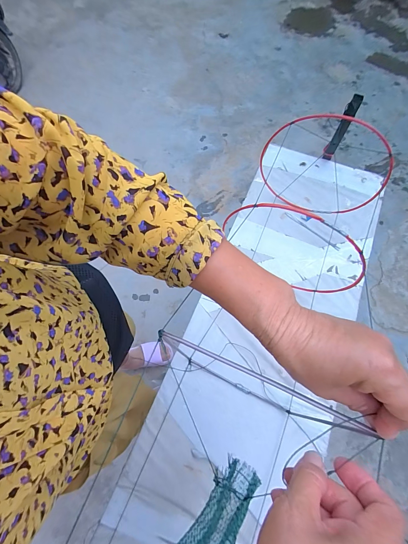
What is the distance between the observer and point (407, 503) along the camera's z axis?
0.929m

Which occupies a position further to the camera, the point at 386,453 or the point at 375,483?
the point at 386,453

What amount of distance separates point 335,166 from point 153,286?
2.913 feet

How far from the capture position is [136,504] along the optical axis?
0.410 meters

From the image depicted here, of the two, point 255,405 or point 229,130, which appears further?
point 229,130

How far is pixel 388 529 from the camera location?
0.500 ft

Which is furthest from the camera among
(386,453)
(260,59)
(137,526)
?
(260,59)

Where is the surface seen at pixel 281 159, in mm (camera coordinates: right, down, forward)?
(196, -284, 650)

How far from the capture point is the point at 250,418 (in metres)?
0.452

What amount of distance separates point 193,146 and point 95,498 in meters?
1.764

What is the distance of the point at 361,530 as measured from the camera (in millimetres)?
150

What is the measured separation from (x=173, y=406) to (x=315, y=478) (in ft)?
1.065

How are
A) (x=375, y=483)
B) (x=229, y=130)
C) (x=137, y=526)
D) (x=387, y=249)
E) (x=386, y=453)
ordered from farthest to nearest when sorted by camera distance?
(x=229, y=130) > (x=387, y=249) > (x=386, y=453) > (x=137, y=526) > (x=375, y=483)

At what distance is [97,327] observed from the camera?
0.976 ft

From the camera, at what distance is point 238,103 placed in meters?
1.694

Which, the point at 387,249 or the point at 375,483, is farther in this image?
the point at 387,249

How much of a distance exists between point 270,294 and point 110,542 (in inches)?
18.79

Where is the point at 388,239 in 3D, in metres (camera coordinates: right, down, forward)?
(0.960, -0.169, 1.349)

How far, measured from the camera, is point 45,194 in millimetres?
171

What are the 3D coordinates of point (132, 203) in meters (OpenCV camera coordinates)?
(-0.051, -0.049, 0.185)

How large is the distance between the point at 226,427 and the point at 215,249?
1.271ft

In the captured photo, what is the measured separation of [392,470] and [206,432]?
98.9 cm

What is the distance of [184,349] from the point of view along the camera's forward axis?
0.498 metres
